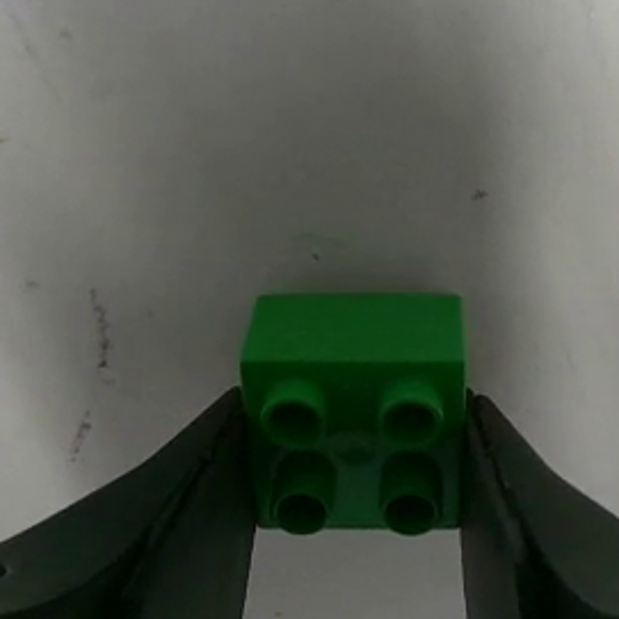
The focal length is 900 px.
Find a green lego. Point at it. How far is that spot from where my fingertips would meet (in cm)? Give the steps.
Where the fingertips would meet: at (360, 412), depth ≈ 14.9 cm
Green lego: at (355, 380), depth ≈ 12.6 cm
Forward = object depth - fingertip depth = 12.6 - 14.9 = -2.3 cm
Right of the fingertips ≈ 0.0 cm
Down from the fingertips ≈ -0.7 cm
Distance = √(forward² + right² + down²) = √((-2.3)² + 0.0² + (-0.7)²) = 2.4 cm
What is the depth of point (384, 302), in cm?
13.7
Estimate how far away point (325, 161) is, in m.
0.131
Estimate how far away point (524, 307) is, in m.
0.142
